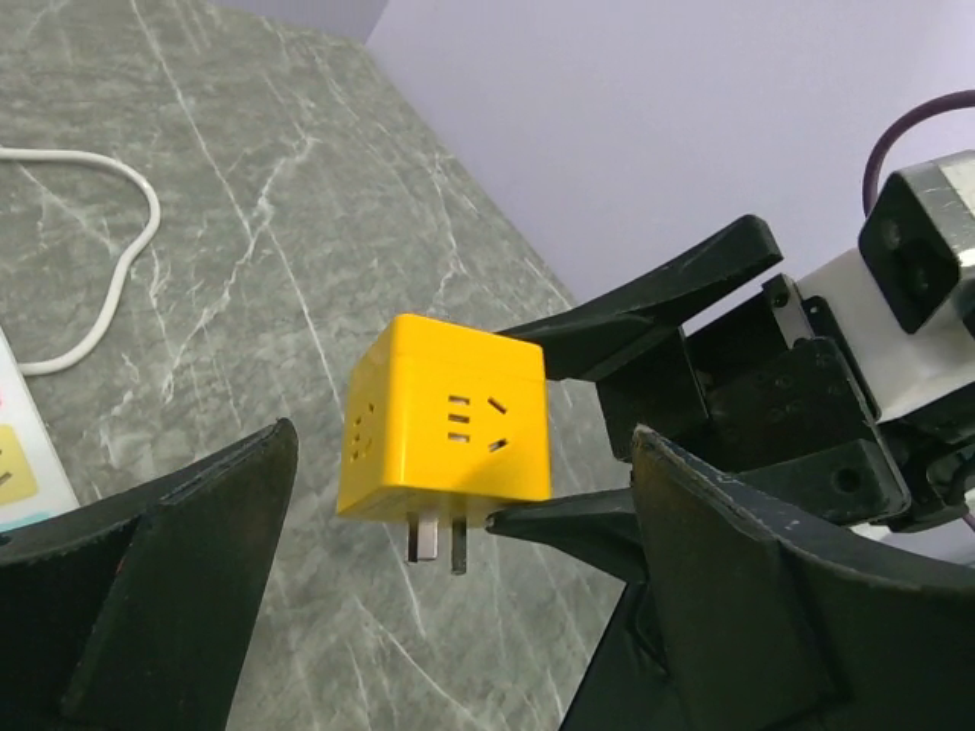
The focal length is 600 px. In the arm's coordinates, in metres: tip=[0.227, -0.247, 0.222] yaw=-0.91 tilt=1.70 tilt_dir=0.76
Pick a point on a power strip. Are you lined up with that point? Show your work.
Power strip: pixel (35, 488)
Going straight down, the gripper lands at: (185, 691)
Error right in the image ≈ -0.092 m
Error up in the image ≈ 0.045 m
Image right, in the arm's axes = (cos(yaw), sin(yaw)) = (cos(-0.91), sin(-0.91)) = (0.614, -0.790)
Image up, in the arm's axes = (-sin(yaw), cos(yaw)) = (0.790, 0.614)
Move = error right × image right + error up × image up = -0.092 × (0.614, -0.790) + 0.045 × (0.790, 0.614) = (-0.021, 0.100) m
Target = tip + move = (0.227, -0.247) + (-0.021, 0.100) = (0.206, -0.147) m
Length of the move = √((-0.021)² + 0.100²) = 0.102 m
Lined up (within 0.02 m)? 0.102 ≥ 0.02, so no
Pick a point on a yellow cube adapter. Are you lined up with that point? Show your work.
Yellow cube adapter: pixel (445, 445)
Going straight down, the gripper lands at: (185, 691)
Error right in the image ≈ 0.011 m
Error up in the image ≈ 0.022 m
Image right, in the arm's axes = (cos(yaw), sin(yaw)) = (cos(-0.91), sin(-0.91)) = (0.614, -0.790)
Image up, in the arm's axes = (-sin(yaw), cos(yaw)) = (0.790, 0.614)
Move = error right × image right + error up × image up = 0.011 × (0.614, -0.790) + 0.022 × (0.790, 0.614) = (0.024, 0.005) m
Target = tip + move = (0.227, -0.247) + (0.024, 0.005) = (0.251, -0.242) m
Length of the move = √(0.024² + 0.005²) = 0.025 m
Lined up (within 0.02 m)? 0.025 ≥ 0.02, so no
